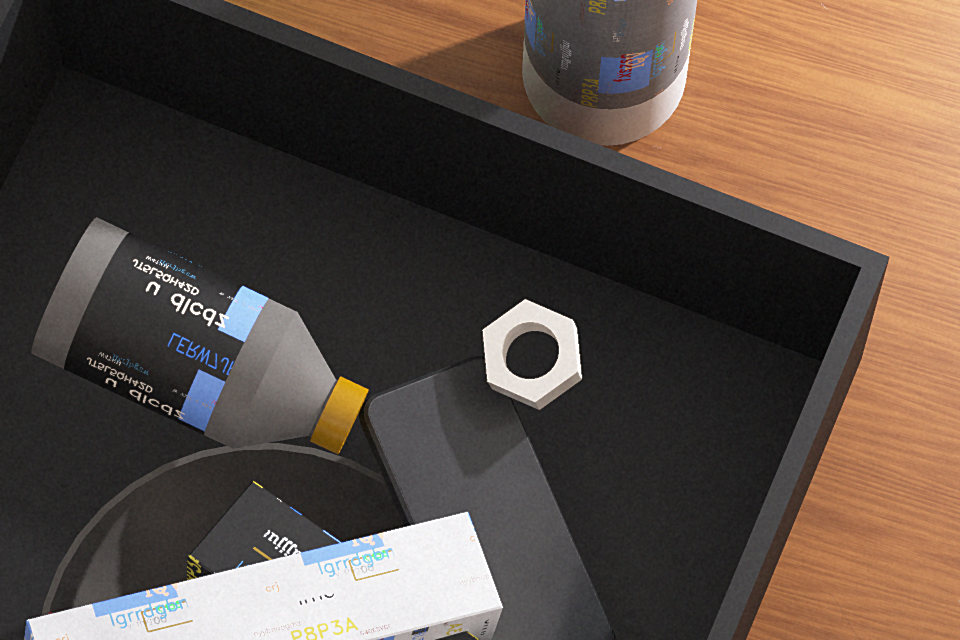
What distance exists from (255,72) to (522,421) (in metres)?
0.195

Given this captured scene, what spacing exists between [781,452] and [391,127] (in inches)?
8.90

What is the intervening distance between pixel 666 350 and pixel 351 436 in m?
0.147

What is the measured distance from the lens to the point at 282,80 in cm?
175.8

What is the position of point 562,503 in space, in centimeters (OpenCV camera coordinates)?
(3.6, 8.1, 177.0)

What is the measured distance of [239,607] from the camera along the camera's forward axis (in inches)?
63.37

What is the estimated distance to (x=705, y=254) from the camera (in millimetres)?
1741

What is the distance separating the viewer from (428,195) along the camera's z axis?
180.8 cm

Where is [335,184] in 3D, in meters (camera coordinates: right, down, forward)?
(-0.066, -0.062, 1.825)

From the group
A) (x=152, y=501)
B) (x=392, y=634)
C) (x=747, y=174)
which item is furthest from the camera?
(x=747, y=174)

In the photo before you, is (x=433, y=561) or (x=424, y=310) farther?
(x=424, y=310)

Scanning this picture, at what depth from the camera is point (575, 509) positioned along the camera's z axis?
69.63 inches

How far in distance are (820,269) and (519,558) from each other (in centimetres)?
17.8

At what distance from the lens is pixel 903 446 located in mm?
1784

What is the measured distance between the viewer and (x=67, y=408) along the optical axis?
1783mm

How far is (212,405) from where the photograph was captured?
5.399ft

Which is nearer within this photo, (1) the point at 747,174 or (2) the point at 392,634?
(2) the point at 392,634
